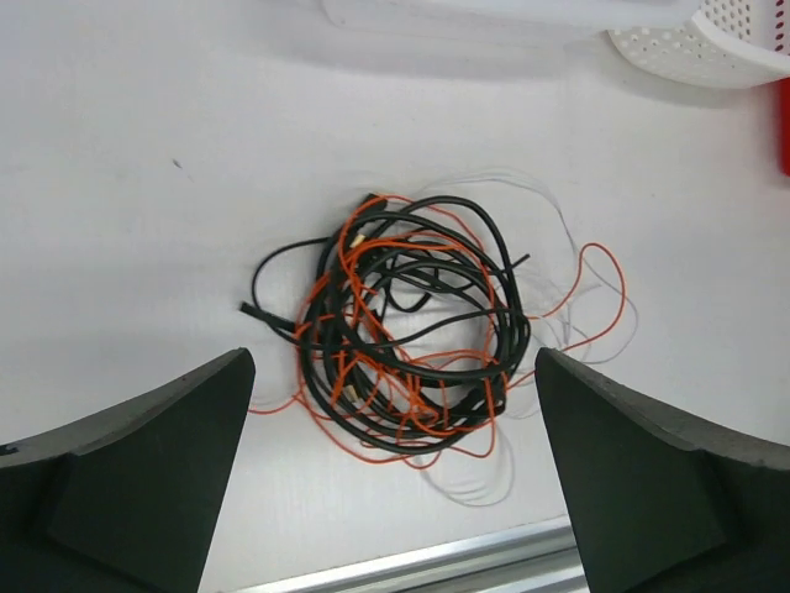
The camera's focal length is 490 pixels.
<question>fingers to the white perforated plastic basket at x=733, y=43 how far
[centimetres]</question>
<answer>36.7 centimeters, roughly.</answer>
